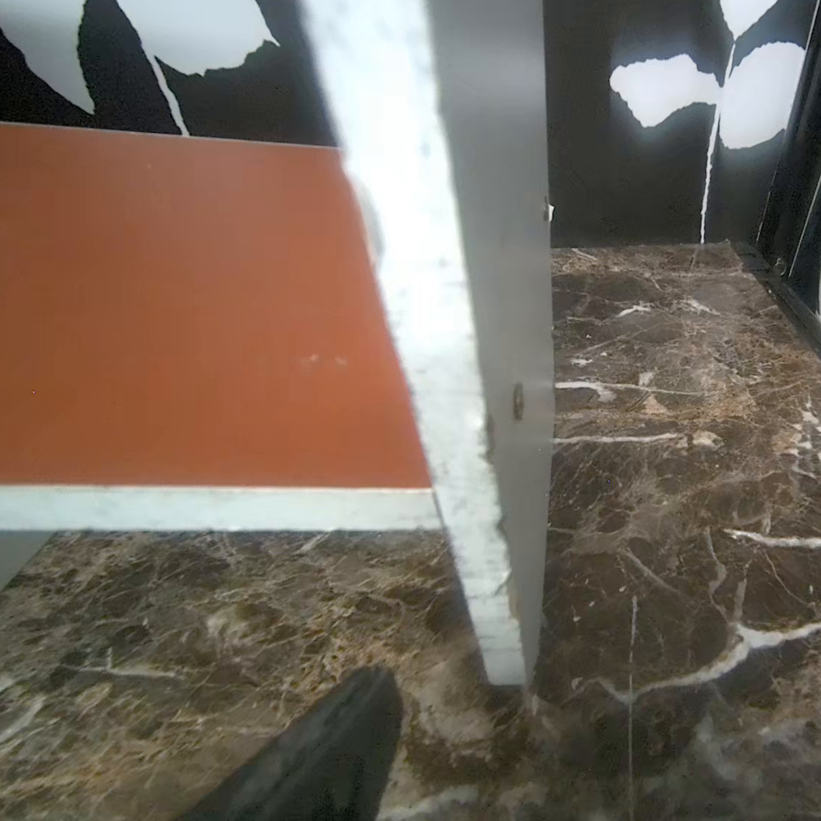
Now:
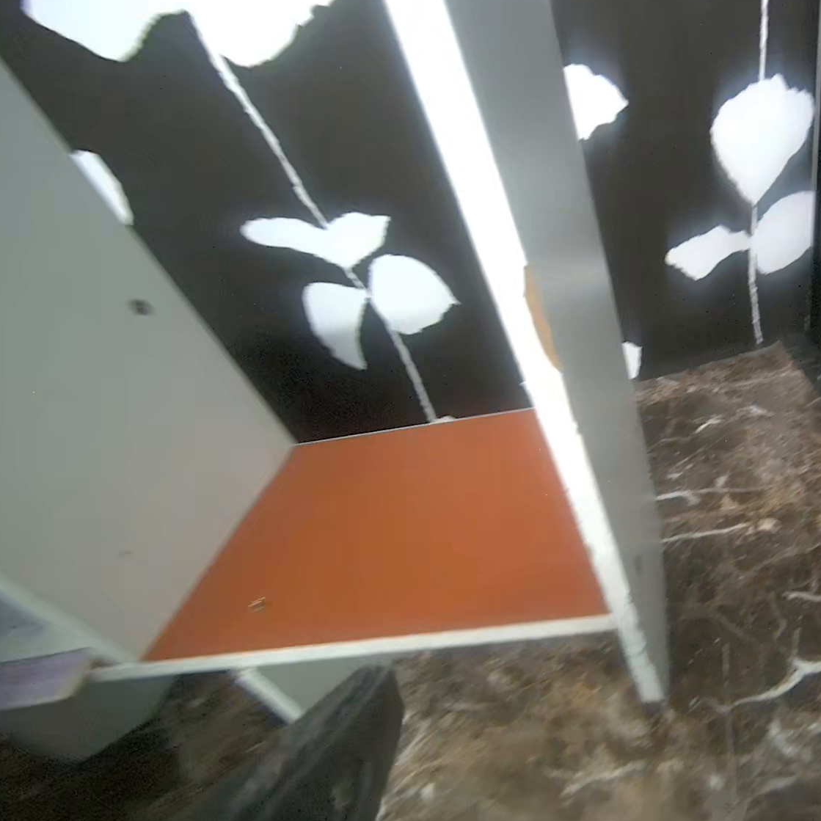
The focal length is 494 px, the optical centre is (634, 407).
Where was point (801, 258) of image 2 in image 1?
[771, 141]
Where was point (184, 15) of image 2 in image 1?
out of view
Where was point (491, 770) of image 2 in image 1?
[160, 799]
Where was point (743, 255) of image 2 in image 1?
[707, 111]
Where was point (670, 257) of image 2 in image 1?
[616, 80]
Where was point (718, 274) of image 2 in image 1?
[672, 127]
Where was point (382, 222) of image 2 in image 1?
out of view
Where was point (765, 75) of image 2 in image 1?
out of view
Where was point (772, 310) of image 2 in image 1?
[723, 206]
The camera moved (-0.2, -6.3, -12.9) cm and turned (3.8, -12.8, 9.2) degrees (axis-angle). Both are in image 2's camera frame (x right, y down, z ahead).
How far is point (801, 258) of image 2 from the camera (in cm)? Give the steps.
Match in image 1: (771, 141)
Lens distortion: small, but non-square pixels can throw off triangulation
Estimated depth: about 54.7 cm
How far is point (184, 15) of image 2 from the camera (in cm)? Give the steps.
Match in image 1: out of view, so can't triangulate
Estimated depth: about 33.8 cm
